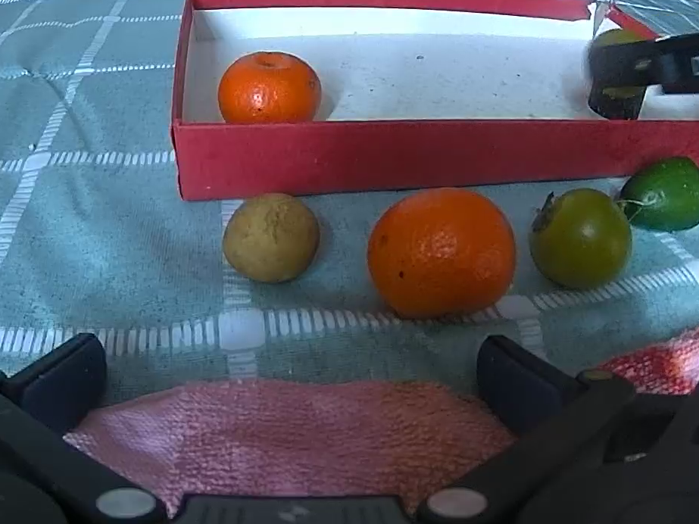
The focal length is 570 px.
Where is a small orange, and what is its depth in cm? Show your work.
Location: (270, 89)
Edges: (218, 89), (320, 86)
Size in pixels = √((320 − 218)² + (89 − 86)²) = 102 px
Physical size ≈ 4.4 cm
Distance from the camera = focal length × physical size ÷ size in pixels = 570 × 4.4 ÷ 102 = 24.6 cm
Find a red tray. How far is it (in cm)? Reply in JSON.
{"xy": [444, 161], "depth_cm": 21.8}
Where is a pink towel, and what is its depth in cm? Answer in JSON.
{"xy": [308, 430], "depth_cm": 11.9}
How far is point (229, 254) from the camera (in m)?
0.175
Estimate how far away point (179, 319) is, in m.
0.166
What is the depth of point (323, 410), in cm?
12.4
